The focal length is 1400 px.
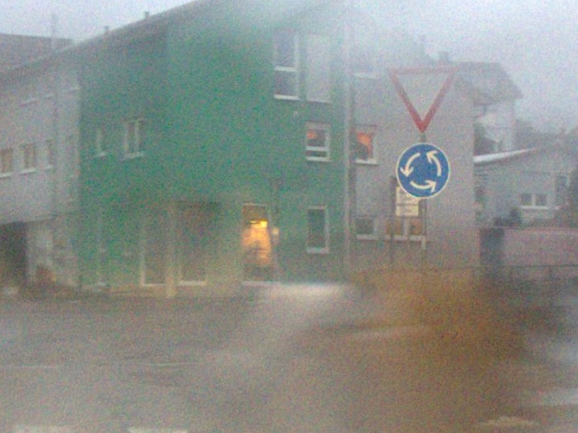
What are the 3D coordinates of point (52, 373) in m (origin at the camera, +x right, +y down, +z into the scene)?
(-2.90, 1.84, 16.94)

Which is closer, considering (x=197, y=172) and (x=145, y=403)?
(x=145, y=403)

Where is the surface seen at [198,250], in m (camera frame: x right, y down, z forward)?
(-2.86, 1.05, 44.54)

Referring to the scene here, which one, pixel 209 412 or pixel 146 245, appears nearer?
pixel 209 412

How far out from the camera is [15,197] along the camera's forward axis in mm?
53391

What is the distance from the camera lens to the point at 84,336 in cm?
2564

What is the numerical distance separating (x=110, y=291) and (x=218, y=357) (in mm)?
23729

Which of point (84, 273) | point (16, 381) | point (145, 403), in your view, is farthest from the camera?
point (84, 273)

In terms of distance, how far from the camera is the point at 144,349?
22.0m

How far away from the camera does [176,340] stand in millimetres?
24255

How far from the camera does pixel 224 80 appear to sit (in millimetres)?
44209

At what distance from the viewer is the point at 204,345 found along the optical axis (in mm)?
23606

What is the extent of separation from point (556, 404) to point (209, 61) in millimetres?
32136

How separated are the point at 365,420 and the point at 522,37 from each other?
4.77 meters

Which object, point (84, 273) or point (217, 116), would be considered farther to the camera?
point (84, 273)

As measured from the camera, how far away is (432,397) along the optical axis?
45.0ft

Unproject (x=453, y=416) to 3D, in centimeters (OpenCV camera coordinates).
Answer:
(146, 171, 1270)

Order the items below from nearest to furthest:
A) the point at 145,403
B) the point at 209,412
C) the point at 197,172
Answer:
the point at 209,412
the point at 145,403
the point at 197,172

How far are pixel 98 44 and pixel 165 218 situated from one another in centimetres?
594

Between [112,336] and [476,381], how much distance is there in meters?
12.9

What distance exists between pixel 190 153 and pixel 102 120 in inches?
183

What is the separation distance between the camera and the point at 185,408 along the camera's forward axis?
45.1 ft

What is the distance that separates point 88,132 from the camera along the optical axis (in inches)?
1863
